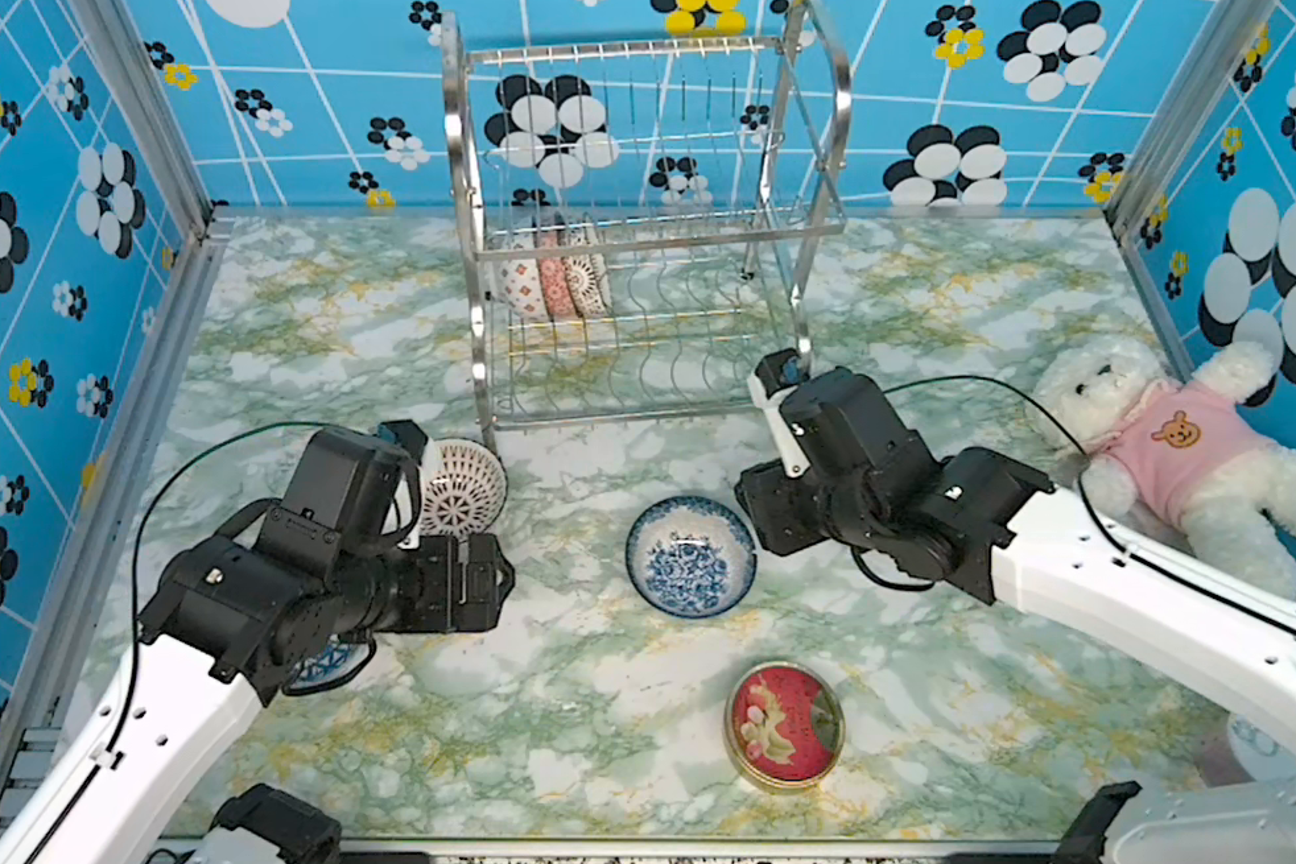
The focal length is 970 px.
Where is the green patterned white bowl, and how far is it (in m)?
(520, 276), 0.988 m
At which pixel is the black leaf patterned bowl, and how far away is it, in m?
(560, 302), 1.002 m
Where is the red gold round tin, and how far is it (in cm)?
(785, 724), 80.5 cm
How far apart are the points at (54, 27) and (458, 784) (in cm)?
81.0
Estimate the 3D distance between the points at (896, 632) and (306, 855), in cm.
53.1
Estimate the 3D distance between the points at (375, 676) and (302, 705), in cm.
6.5
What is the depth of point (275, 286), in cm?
115.7
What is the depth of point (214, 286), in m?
1.159
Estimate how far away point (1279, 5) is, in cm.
99.0
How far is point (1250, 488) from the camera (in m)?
0.882
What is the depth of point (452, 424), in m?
1.031
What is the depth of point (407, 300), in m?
1.144
